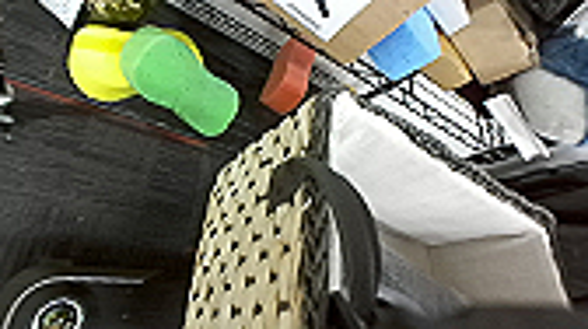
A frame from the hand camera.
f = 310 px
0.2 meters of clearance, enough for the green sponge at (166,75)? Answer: yes
